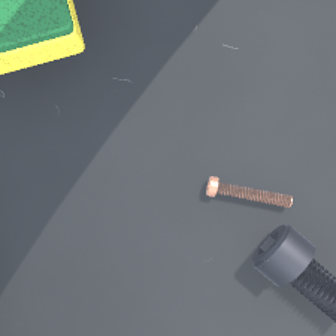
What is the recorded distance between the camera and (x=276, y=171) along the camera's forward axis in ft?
0.59

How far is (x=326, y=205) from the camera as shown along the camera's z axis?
0.18 meters

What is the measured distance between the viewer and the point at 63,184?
18.1 centimetres

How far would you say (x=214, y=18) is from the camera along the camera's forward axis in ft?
0.62
